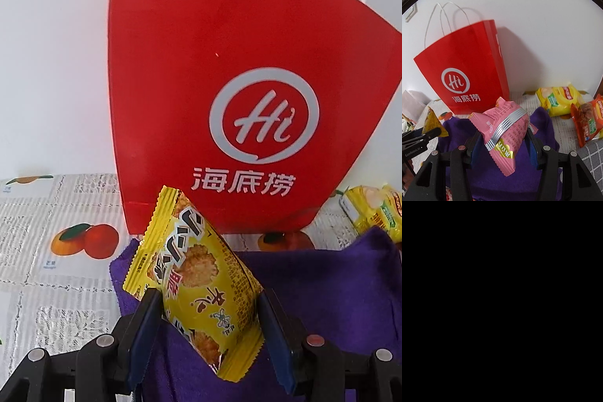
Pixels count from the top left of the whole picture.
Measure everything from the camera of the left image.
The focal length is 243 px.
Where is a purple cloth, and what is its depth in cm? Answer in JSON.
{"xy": [332, 294], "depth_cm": 24.6}
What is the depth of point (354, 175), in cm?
37.7
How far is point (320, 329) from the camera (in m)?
0.219
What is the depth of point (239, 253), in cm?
23.0
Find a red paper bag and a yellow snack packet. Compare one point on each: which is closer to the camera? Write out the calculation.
Red paper bag: at (245, 89), depth ≈ 13.8 cm
Yellow snack packet: at (198, 278), depth ≈ 9.5 cm
Depths: 9.5 < 13.8
Answer: yellow snack packet
